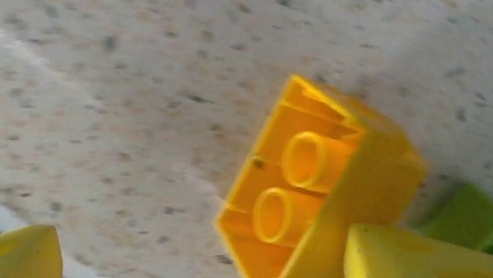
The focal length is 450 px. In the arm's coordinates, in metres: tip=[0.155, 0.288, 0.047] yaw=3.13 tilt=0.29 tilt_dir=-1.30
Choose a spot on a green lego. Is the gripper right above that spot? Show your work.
Green lego: pixel (490, 226)
Spot straight below the gripper: (211, 177)
Error right in the image ≈ 0.068 m
Error up in the image ≈ -0.003 m
Image right, in the arm's axes = (cos(yaw), sin(yaw)) = (cos(3.13), sin(3.13)) = (-1.000, 0.012)
Image up, in the arm's axes = (-sin(yaw), cos(yaw)) = (-0.012, -1.000)
Move = error right × image right + error up × image up = 0.068 × (-1.000, 0.012) + (-0.003) × (-0.012, -1.000) = (-0.068, 0.004) m
Target = tip + move = (0.155, 0.288) + (-0.068, 0.004) = (0.087, 0.292) m
Distance to move = √((-0.068)² + 0.004²) = 0.068 m
Lined up (within 0.02 m)? 0.068 ≥ 0.02, so no
